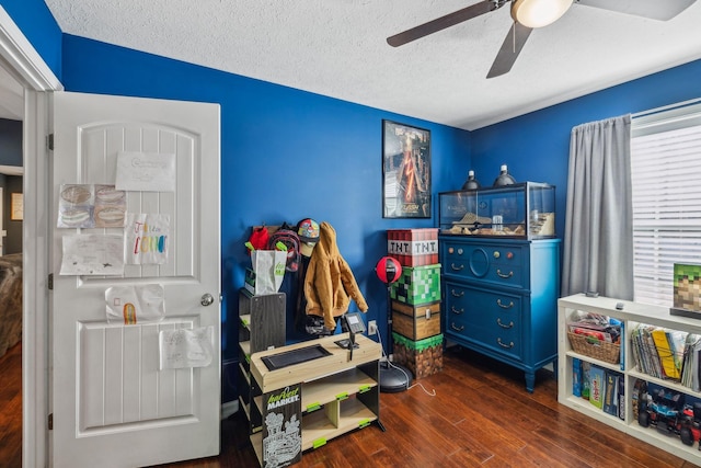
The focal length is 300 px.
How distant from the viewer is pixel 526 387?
8.00 ft

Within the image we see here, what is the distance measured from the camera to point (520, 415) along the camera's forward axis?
209cm

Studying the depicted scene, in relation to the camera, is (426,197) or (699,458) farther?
(426,197)

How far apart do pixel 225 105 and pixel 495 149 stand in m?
2.65

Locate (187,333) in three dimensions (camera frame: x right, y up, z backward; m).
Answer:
(-0.89, -0.55, -1.67)

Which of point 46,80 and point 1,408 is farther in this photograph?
point 1,408

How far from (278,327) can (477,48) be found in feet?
7.00

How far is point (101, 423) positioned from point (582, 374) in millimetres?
3057

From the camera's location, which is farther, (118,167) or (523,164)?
(523,164)

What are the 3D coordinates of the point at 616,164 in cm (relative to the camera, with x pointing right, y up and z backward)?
(203, 53, -233)

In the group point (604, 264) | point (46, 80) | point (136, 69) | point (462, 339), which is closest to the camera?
point (46, 80)

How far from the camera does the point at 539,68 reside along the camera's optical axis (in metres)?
2.13

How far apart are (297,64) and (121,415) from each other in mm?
2320

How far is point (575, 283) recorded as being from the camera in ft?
8.23

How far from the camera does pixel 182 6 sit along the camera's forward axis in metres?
1.53

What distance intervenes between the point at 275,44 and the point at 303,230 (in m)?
1.21

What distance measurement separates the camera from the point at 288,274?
93.2 inches

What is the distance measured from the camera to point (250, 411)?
185 centimetres

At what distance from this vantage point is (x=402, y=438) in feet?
6.16

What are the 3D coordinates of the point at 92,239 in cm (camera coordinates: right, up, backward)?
(-132, -3, -156)

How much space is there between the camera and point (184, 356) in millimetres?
1673

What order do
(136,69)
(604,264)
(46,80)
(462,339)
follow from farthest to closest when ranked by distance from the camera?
(462,339) > (604,264) > (136,69) > (46,80)

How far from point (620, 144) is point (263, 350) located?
295cm
